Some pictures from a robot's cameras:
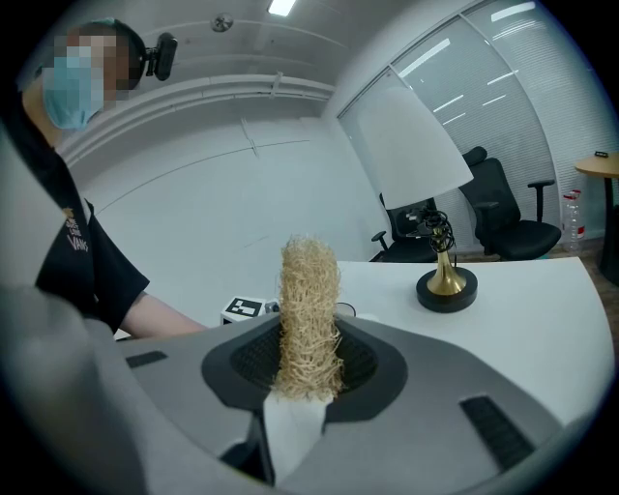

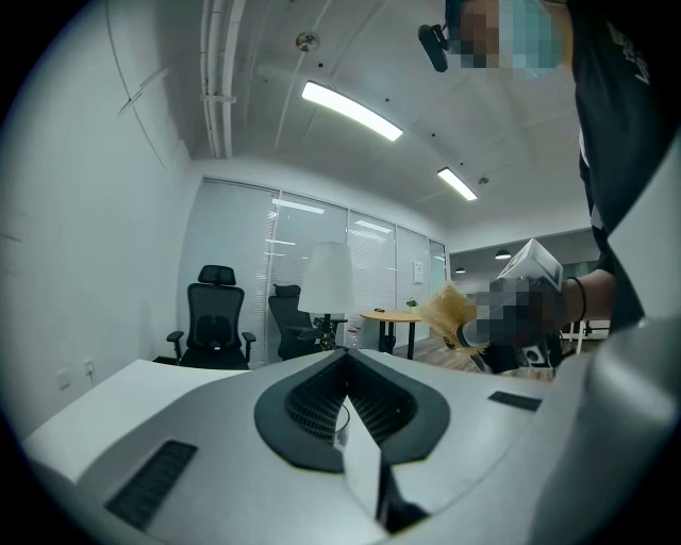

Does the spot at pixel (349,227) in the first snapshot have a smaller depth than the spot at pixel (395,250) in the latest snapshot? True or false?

True

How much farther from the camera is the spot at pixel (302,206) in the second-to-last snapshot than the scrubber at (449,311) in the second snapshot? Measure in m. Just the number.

1.65

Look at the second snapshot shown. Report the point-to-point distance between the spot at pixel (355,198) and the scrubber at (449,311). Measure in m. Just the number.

2.91

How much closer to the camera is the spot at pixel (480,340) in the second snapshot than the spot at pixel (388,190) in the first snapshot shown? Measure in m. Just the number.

0.10

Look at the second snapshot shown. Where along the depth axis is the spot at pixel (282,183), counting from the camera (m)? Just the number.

2.13

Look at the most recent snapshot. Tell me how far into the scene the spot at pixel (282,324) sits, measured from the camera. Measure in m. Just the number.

1.43

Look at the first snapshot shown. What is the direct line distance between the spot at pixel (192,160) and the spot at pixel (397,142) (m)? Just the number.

2.01

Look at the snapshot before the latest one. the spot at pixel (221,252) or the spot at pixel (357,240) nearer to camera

spot at pixel (221,252)

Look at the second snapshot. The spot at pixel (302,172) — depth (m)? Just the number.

2.29

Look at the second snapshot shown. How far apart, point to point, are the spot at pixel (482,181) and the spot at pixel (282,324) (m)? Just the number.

4.75

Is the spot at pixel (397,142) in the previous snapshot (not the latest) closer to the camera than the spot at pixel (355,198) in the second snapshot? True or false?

True

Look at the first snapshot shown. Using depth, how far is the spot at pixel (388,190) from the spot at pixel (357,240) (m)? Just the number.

1.99

